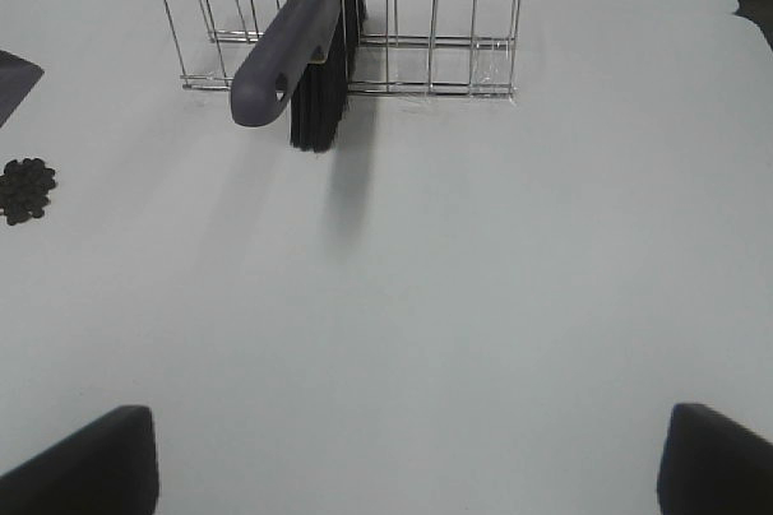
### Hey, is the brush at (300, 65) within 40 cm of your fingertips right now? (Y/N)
Y.

